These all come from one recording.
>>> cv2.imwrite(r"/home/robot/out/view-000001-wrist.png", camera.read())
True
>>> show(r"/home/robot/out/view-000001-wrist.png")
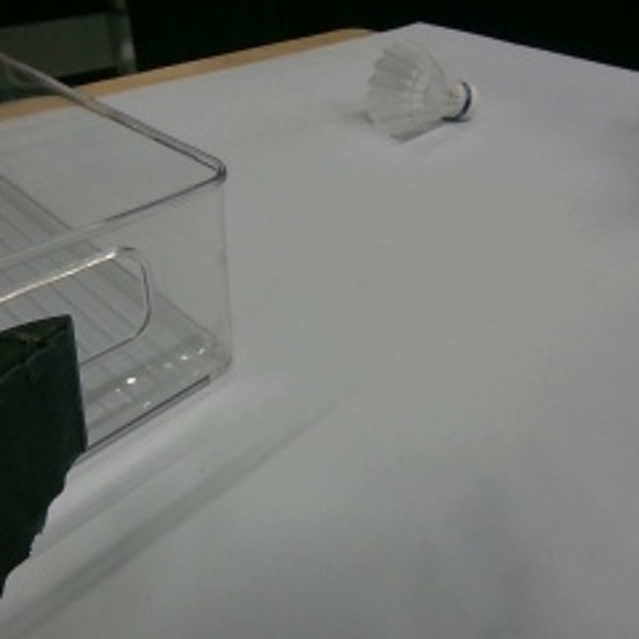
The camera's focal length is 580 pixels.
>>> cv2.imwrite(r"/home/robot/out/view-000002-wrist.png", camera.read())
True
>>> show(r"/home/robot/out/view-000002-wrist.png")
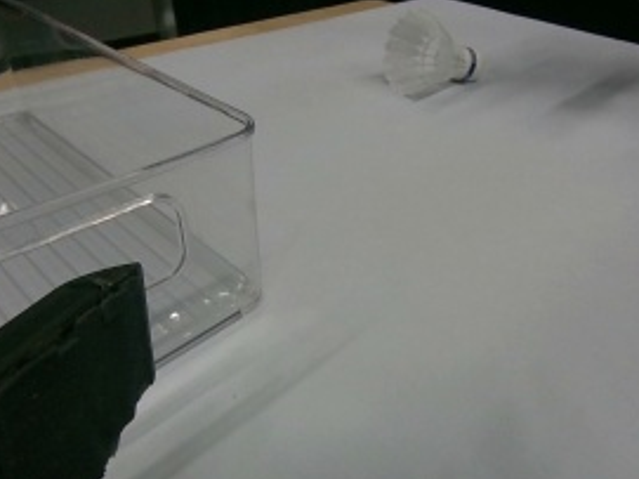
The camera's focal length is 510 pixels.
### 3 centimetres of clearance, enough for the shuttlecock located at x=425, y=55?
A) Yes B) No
B)

